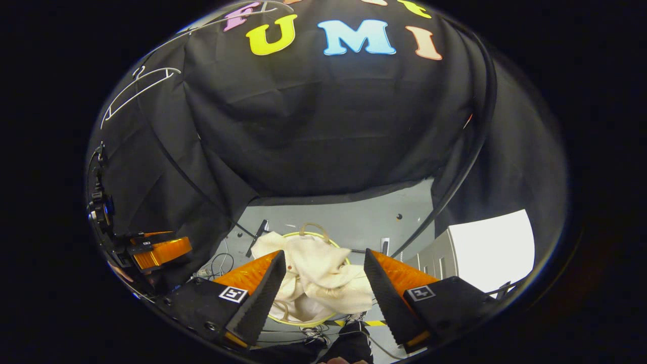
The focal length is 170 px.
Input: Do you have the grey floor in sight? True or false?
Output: True.
